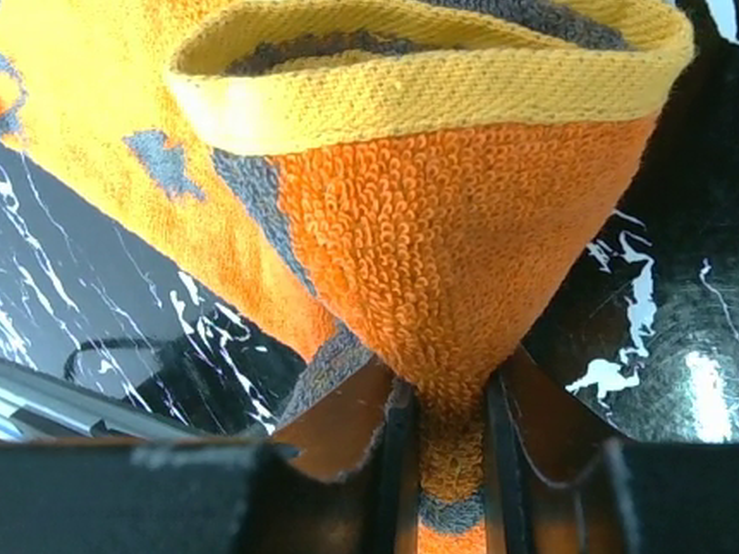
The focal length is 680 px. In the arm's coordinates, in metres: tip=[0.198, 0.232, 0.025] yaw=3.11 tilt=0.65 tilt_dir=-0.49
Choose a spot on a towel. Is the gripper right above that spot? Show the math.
Towel: at (351, 93)
Going straight down, the gripper lands at: (488, 288)
Gap right in the picture ≈ 0.011 m (measured parallel to the ground, though from here the point appears left of the landing spot)
Gap up in the picture ≈ 0.069 m
Picture right, in the arm's axes = (cos(yaw), sin(yaw)) = (cos(3.11), sin(3.11)) = (-1.000, 0.032)
Picture up, in the arm's axes = (-sin(yaw), cos(yaw)) = (-0.032, -1.000)
Move = gap right × picture right + gap up × picture up = 0.011 × (-1.000, 0.032) + 0.069 × (-0.032, -1.000) = (-0.013, -0.069) m
Goal = tip + move = (0.198, 0.232) + (-0.013, -0.069) = (0.185, 0.163) m
Distance to move = √((-0.013)² + (-0.069)²) = 0.070 m
Lined up (within 0.02 m)? 0.070 ≥ 0.02, so no
